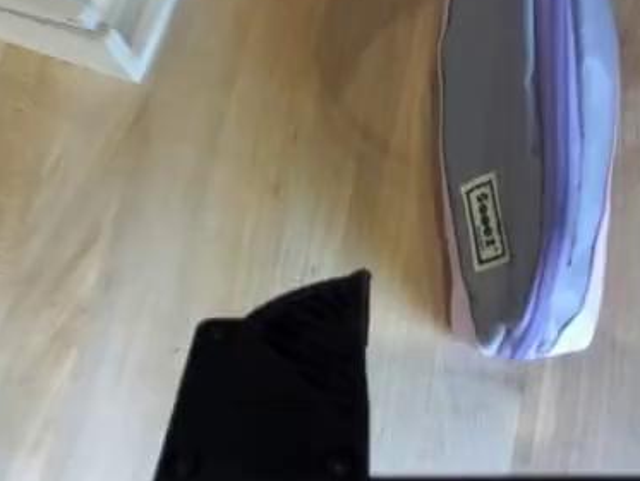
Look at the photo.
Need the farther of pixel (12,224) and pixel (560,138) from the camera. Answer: Pixel (12,224).
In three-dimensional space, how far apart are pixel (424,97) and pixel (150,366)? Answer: 20.8 cm.
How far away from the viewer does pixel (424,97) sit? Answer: 34.9 cm.
